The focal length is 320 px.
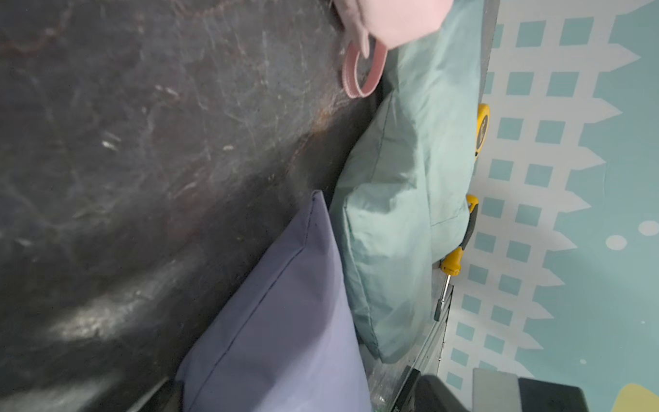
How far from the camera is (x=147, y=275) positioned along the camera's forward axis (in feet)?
0.279

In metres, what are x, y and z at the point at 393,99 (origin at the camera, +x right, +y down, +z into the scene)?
(0.032, -0.051, 0.173)

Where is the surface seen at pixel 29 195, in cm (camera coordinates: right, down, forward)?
(-6.0, -0.2, 5.9)

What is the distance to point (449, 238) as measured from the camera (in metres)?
0.247

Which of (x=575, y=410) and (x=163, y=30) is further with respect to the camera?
(x=575, y=410)

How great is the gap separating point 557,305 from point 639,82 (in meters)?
0.315

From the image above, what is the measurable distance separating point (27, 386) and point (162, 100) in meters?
0.069

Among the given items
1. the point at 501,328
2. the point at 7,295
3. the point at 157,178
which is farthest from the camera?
the point at 501,328

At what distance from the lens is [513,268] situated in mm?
580

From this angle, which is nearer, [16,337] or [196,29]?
[16,337]

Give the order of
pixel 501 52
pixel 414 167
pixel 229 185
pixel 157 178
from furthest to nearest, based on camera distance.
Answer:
pixel 501 52, pixel 414 167, pixel 229 185, pixel 157 178

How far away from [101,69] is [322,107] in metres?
0.090

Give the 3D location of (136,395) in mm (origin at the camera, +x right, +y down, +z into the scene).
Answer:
(-57, 52, 89)

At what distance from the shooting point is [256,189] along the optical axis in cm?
11.7

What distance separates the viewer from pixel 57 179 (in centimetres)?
6.3

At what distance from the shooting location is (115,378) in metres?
0.082

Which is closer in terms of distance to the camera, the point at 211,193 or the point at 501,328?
the point at 211,193

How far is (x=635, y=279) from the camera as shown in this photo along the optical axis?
1.641 feet

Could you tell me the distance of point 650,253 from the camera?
0.485m

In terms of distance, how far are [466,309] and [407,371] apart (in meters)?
0.260

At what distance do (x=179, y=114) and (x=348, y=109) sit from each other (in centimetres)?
9.6

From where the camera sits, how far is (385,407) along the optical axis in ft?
1.197

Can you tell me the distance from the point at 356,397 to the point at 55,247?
13.5 centimetres
